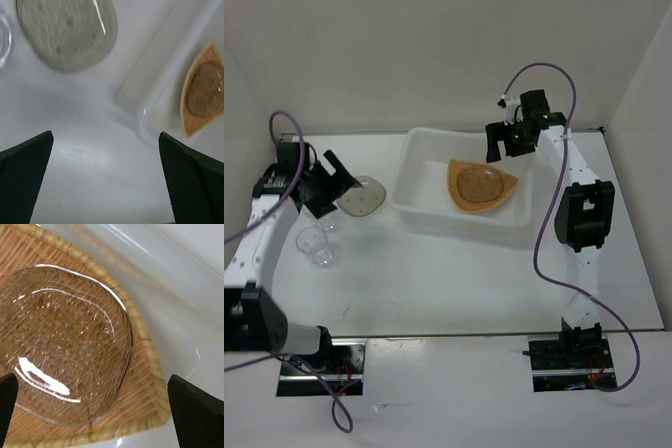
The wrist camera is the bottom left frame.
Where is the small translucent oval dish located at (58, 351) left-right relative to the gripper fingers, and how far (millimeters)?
Estimate: 38 mm left.
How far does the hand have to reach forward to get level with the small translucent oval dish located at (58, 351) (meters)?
0.080 m ahead.
